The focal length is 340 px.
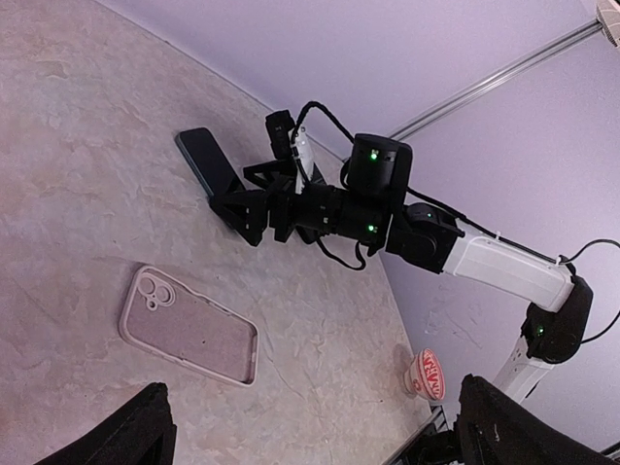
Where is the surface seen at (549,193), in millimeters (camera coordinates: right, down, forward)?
(594, -98, 706)

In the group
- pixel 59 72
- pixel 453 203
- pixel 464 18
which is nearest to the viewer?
pixel 59 72

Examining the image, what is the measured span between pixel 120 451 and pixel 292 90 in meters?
0.760

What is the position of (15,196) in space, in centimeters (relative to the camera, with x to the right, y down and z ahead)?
(-23.8, -2.9, 20.4)

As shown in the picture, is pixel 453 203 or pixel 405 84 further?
pixel 453 203

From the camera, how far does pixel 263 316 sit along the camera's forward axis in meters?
0.400

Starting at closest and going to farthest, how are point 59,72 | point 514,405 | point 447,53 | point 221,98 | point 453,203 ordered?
point 514,405, point 59,72, point 221,98, point 447,53, point 453,203

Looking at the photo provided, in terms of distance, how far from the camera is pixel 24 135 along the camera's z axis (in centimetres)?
22.7

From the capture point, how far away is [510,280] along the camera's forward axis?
357 millimetres

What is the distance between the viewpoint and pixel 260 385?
343 millimetres

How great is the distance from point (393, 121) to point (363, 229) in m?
0.636

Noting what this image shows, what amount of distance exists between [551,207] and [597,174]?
0.160 m

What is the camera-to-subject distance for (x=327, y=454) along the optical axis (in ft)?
1.198

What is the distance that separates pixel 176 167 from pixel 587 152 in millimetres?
915

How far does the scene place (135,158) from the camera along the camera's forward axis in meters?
0.340

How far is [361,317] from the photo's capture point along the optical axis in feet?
2.011

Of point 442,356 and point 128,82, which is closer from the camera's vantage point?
point 128,82

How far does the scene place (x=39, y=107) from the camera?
0.248 m

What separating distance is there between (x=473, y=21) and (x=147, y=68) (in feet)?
2.313

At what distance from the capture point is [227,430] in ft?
0.915

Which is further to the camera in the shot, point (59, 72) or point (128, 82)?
point (128, 82)

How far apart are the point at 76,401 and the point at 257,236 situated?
0.267 meters

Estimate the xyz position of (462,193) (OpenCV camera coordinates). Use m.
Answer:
(0.401, -0.104, 0.844)
